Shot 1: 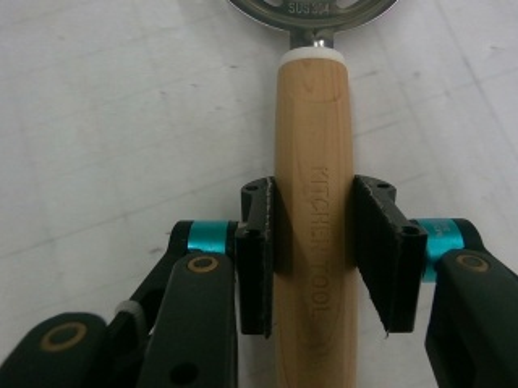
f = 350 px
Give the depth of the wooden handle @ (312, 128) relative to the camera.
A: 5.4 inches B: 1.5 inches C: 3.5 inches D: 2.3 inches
C
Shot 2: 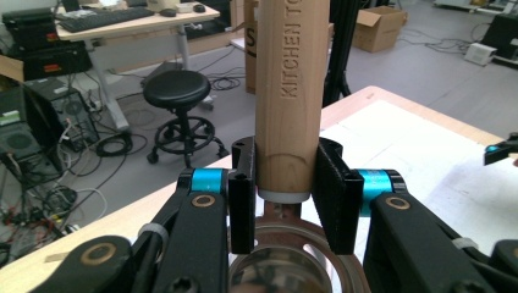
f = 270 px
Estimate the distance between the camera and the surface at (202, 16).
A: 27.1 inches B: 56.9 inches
B
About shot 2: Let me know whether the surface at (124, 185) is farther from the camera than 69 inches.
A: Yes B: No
B
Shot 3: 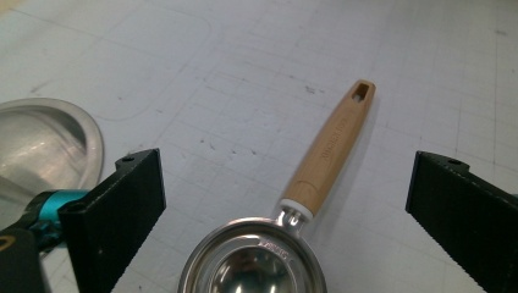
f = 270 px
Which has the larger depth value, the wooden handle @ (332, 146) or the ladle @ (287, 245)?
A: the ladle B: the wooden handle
B
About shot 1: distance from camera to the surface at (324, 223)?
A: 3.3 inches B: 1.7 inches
A
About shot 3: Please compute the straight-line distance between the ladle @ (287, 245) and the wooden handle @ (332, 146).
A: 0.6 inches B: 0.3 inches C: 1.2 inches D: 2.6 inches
D
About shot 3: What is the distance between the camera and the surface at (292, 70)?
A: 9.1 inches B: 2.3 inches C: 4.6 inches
A
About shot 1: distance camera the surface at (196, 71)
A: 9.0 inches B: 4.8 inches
B
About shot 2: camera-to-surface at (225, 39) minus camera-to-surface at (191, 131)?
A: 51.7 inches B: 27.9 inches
A
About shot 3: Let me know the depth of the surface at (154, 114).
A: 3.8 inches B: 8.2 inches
B
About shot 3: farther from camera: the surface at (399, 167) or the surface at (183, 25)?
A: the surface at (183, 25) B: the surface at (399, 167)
A
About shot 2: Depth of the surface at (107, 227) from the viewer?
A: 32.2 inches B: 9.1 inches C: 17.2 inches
C
